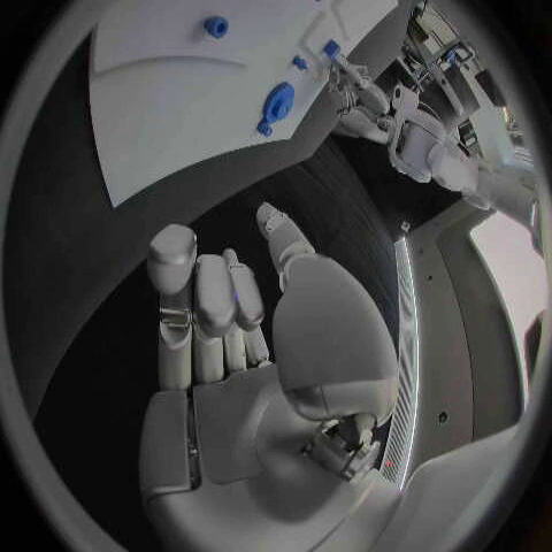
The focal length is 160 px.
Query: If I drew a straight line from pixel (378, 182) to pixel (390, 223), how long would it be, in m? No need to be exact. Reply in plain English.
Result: Between pixel (378, 182) and pixel (390, 223), the distance is 0.7m.
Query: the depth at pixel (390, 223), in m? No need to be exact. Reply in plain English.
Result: Pixel (390, 223) appears at a camera distance of 2.3m.
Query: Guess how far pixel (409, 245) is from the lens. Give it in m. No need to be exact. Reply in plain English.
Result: Pixel (409, 245) has a depth from the camera of 2.2m.
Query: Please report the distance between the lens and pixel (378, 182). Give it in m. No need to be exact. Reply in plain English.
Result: The estimated depth of pixel (378, 182) from the camera is 2.0m.
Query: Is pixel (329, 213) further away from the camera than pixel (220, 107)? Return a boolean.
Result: True
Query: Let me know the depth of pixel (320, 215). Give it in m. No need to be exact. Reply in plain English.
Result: Pixel (320, 215) appears at a camera distance of 1.2m.
